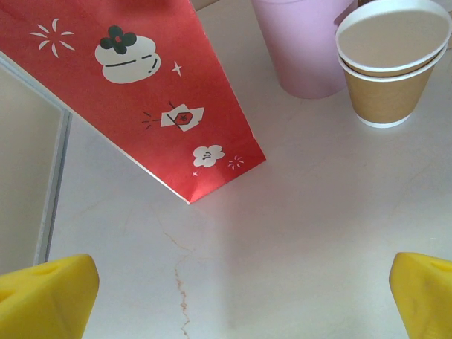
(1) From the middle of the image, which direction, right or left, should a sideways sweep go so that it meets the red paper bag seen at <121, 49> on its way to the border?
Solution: Left
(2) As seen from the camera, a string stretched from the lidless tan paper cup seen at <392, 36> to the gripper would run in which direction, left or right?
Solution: Left
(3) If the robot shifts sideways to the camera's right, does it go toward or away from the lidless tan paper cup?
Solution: Toward
